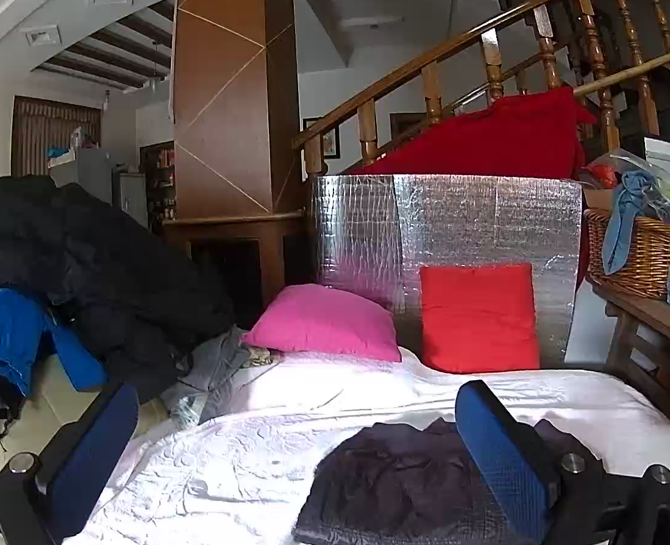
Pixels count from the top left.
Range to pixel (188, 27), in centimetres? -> Estimated at 109.2cm.
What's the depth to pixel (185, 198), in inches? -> Estimated at 47.6in.
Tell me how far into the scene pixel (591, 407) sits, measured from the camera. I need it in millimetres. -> Estimated at 736mm.
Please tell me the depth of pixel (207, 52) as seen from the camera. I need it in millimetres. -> I'd say 1103mm.
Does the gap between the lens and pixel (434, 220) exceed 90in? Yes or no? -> no
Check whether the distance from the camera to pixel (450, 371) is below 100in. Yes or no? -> yes
